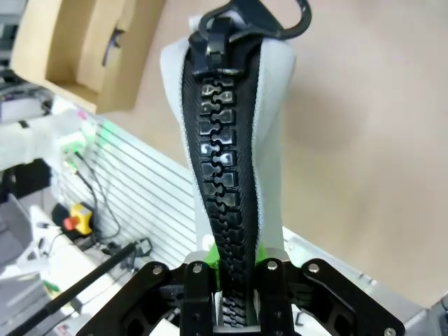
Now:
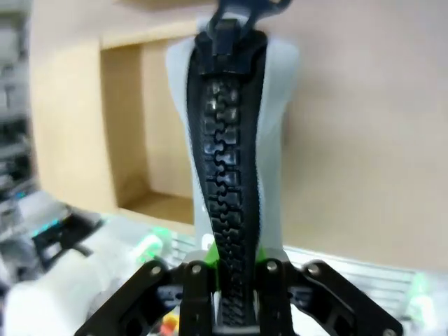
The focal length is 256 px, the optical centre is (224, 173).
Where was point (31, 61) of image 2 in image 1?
out of view
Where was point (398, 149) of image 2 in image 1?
hidden
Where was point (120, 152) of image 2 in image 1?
[60, 44]
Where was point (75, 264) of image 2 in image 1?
[12, 131]
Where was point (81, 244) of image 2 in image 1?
[24, 121]
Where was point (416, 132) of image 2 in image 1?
hidden
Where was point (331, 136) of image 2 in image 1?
hidden
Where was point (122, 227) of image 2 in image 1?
[60, 120]
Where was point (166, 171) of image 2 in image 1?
[87, 67]
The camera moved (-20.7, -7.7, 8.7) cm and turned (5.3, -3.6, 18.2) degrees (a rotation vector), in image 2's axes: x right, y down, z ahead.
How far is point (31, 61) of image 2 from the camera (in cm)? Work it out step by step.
Same point in image 1: out of view, so can't triangulate
Depth ≈ 42.4 cm
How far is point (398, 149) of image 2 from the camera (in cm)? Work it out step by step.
Same point in image 1: hidden, so can't triangulate
Depth ≈ 25.9 cm
